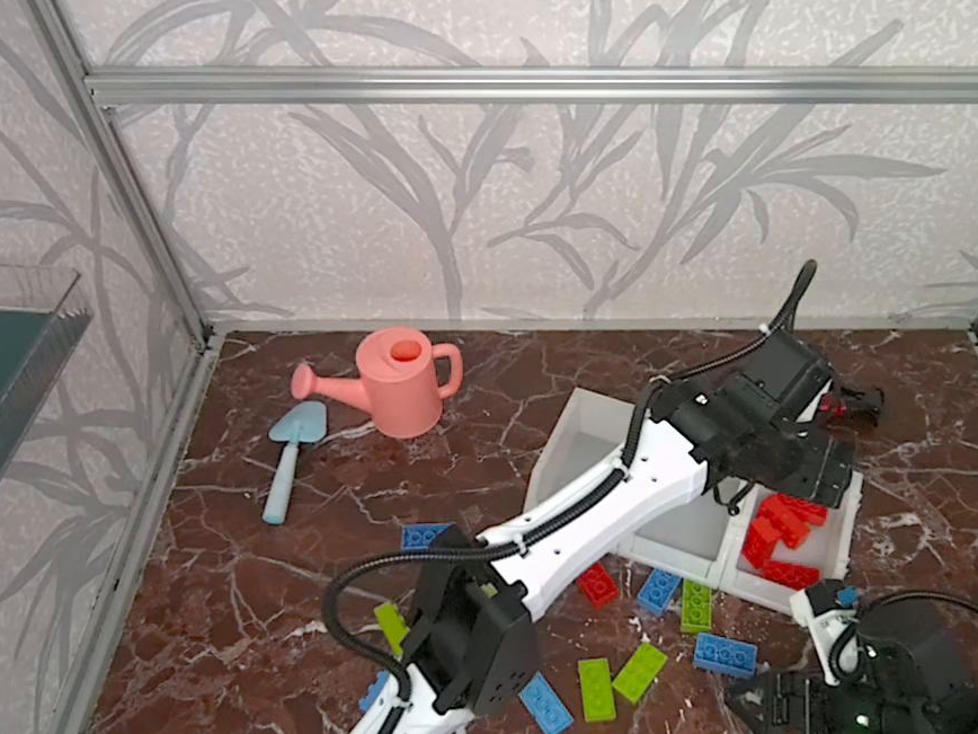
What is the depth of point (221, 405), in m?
1.145
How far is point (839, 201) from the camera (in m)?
1.117
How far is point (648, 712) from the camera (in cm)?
87.3
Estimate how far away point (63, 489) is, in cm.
95.8
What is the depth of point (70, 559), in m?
0.972
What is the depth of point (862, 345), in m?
1.215
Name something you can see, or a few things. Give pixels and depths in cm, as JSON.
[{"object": "green lego centre upright", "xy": [596, 689], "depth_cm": 88.5}, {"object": "green lego under bins", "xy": [696, 595], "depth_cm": 93.9}, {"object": "pink watering can", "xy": [405, 380], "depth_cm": 102.6}, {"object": "green lego centre tilted", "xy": [637, 672], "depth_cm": 89.1}, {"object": "blue lego under bins", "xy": [656, 592], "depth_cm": 94.2}]
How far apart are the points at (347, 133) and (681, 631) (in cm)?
71.8
